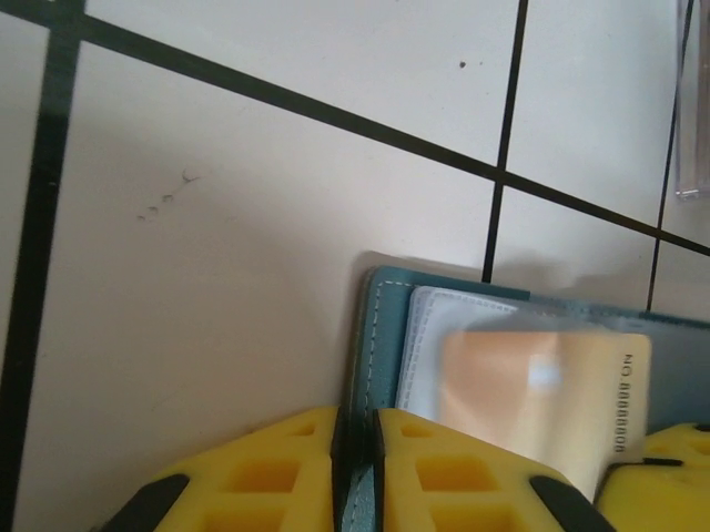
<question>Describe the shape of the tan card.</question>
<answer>The tan card is a flat rectangle with rounded corners.</answer>
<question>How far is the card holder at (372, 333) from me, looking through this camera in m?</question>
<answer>Roughly 0.095 m.</answer>
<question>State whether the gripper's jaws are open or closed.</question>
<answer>closed, or nearly so</answer>
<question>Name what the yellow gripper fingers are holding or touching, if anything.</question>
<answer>the edge of a teal card holder</answer>
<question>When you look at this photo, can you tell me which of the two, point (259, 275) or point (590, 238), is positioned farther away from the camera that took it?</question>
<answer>Point (590, 238).</answer>
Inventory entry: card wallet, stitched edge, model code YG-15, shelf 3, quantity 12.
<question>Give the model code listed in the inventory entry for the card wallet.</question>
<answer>YG-15</answer>
